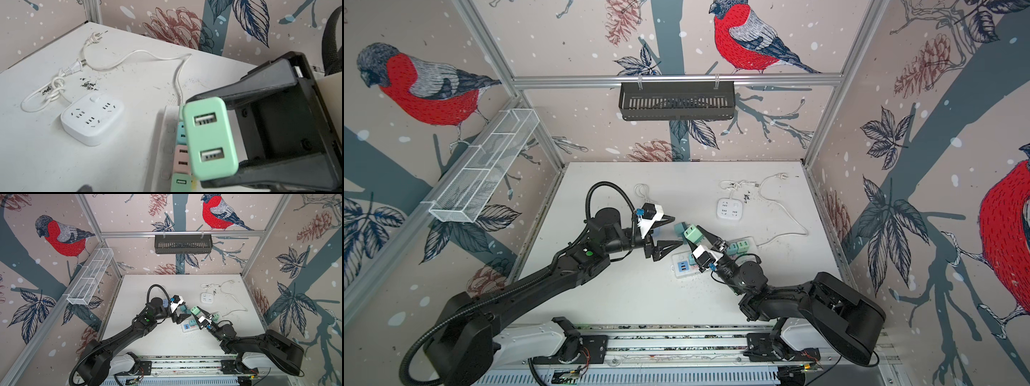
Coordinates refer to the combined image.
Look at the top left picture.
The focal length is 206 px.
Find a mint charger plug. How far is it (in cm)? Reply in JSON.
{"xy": [209, 137], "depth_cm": 11.3}
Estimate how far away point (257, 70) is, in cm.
14.8
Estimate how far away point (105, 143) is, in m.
0.39
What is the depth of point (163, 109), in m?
0.47
